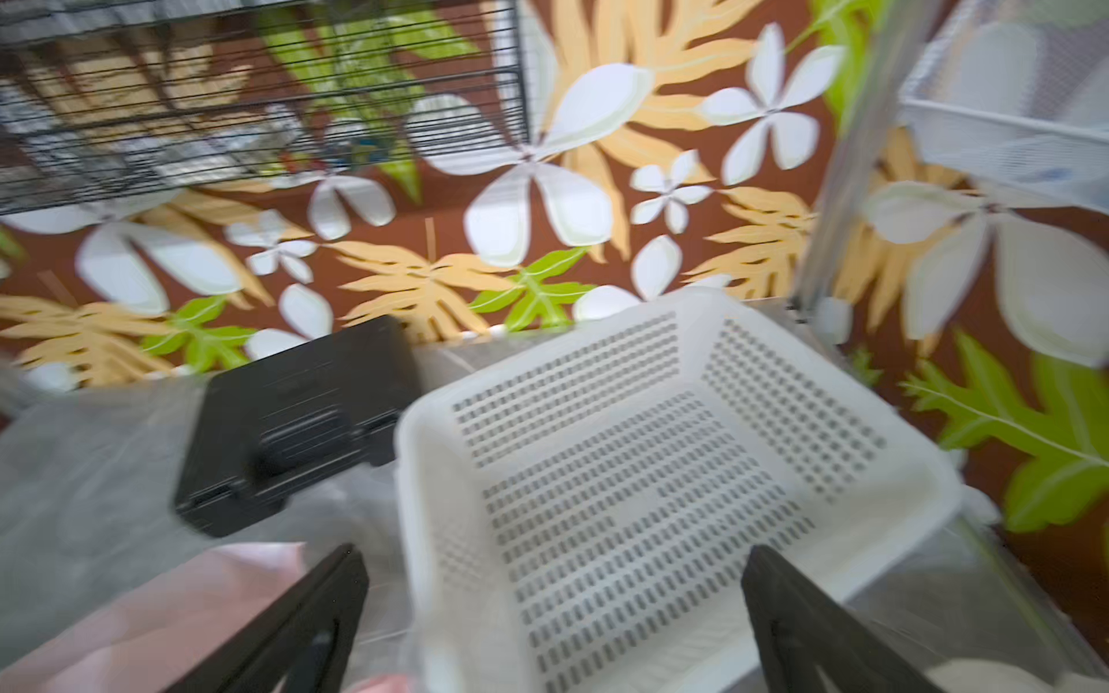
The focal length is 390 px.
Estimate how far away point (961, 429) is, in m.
0.376
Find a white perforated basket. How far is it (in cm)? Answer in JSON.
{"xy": [659, 479], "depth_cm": 37.9}
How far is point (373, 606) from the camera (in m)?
0.334
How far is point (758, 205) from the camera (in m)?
0.501
